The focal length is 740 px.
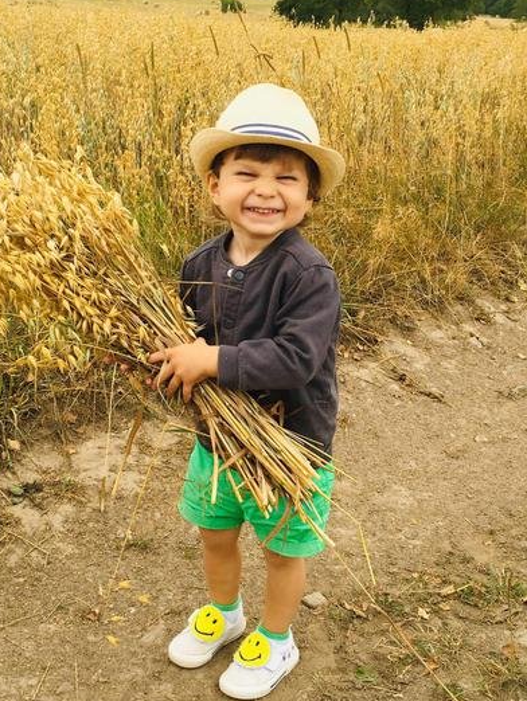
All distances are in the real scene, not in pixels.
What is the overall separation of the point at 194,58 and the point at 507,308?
2965mm

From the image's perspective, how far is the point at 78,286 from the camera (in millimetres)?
1782

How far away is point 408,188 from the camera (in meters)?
5.12

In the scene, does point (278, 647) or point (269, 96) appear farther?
point (278, 647)

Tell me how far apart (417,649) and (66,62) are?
4.92 meters

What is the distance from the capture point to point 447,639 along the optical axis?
8.29 feet

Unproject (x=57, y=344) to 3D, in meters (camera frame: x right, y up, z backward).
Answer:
(-0.60, 0.02, -2.11)

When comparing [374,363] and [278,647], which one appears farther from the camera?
[374,363]

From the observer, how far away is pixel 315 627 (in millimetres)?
2596

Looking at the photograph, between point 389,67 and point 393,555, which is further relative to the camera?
point 389,67

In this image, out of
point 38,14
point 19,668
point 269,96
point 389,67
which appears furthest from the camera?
point 38,14

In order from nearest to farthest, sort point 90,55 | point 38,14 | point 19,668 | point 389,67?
point 19,668
point 90,55
point 389,67
point 38,14

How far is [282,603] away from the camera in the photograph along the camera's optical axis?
2284 mm

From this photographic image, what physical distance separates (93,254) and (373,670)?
158cm

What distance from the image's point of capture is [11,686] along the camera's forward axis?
2273 millimetres

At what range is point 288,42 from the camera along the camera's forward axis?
8159mm

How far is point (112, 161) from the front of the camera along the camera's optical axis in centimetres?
409

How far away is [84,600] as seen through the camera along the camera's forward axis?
2.62 metres

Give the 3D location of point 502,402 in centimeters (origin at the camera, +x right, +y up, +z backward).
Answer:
(133, -29, -421)

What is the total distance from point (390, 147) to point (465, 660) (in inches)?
149

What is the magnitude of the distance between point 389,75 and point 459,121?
959 millimetres

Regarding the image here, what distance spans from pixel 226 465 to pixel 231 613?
87 centimetres

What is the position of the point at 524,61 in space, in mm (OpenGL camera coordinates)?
(2632, 2923, -7495)
